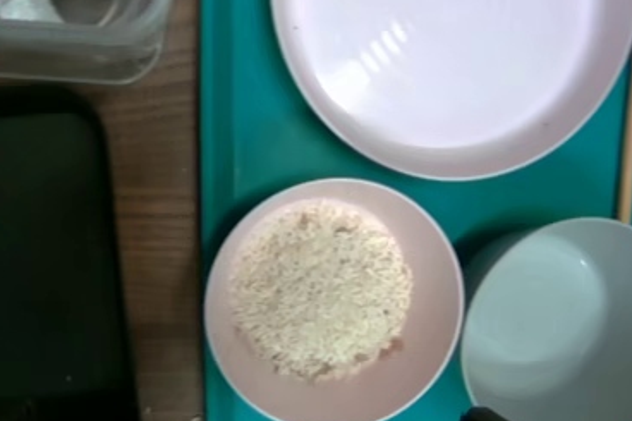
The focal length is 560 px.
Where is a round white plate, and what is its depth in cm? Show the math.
Position in the image: (454, 23)
Endpoints: (282, 50), (627, 50)
Size in the image = 627 − 282 = 345 px
Actual size ≈ 17.7 cm
Distance = focal length × actual size ÷ size in the image = 560 × 17.7 ÷ 345 = 28.7 cm
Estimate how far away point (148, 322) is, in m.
0.297
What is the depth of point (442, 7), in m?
0.285
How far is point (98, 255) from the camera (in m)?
0.287
